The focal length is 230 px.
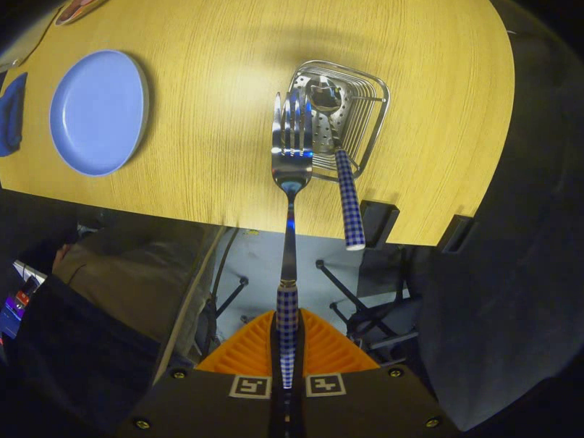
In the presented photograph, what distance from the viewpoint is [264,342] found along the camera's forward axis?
9.8 cm

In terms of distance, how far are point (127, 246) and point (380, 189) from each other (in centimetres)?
50.4

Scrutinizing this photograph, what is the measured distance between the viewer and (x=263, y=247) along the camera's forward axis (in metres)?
1.258

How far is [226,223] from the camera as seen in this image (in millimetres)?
335

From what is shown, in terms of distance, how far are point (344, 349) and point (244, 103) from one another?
27.6 centimetres

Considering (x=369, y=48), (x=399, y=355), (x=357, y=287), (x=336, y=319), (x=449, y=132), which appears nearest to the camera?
(x=369, y=48)

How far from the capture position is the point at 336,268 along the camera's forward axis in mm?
1407

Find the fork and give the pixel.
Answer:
[292, 152]

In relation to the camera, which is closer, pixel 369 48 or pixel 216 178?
pixel 369 48

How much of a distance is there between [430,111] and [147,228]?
609mm

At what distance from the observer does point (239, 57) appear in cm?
19.8

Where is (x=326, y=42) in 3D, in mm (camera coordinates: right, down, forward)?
(40, -228, 185)

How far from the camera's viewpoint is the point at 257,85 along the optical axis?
0.222 metres

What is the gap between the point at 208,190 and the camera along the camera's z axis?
304mm

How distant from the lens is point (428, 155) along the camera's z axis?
0.263m

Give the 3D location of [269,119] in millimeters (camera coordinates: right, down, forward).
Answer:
(-26, -132, 248)

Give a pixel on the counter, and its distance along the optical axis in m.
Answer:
[226, 94], 0.227 m

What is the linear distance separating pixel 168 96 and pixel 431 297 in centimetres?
114.1

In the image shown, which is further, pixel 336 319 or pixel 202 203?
pixel 336 319
